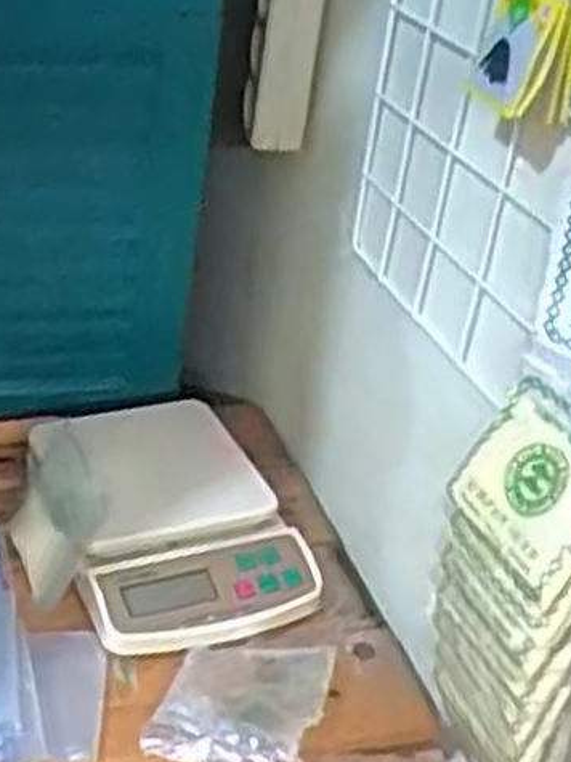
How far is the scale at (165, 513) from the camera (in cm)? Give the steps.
Opposite edges: (10, 537), (303, 537)
Physical span ≈ 21.1 cm
Span in the image = 303 - 10 = 293 px
Focal length ≈ 1190 px
Distance = focal length * physical span / span in the image = 1190 * 21.1 / 293 = 85.7 cm
